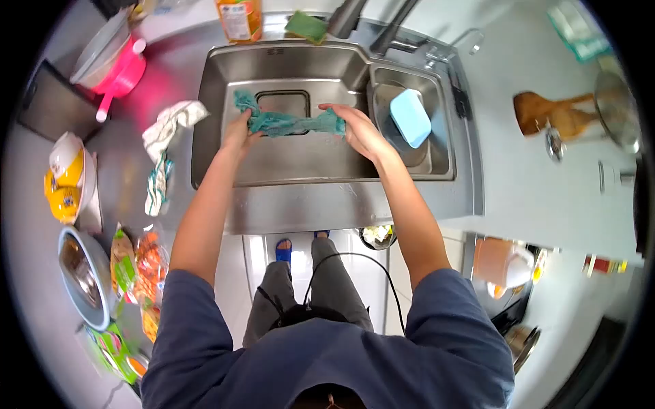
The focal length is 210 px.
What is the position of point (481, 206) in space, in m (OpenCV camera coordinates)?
(0.472, 0.003, 0.525)

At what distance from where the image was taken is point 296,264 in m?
1.983

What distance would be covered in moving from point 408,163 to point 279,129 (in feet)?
1.273

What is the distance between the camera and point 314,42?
0.445m

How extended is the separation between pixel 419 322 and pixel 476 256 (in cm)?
48.5

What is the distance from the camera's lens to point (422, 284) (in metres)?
0.285

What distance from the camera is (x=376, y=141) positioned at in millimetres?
346

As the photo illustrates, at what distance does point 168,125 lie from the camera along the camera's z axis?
36.8cm

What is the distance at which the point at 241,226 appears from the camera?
0.558m

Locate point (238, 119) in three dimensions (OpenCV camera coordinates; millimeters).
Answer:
(-181, -172, 370)

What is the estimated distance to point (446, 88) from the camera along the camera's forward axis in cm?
53.2

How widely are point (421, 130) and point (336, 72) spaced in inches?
13.47

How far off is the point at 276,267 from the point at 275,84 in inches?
27.09

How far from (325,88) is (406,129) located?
12.61 inches

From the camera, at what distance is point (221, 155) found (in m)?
0.337

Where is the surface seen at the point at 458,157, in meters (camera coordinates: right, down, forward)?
(0.402, -0.149, 0.549)

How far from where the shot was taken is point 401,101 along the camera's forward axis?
539 mm
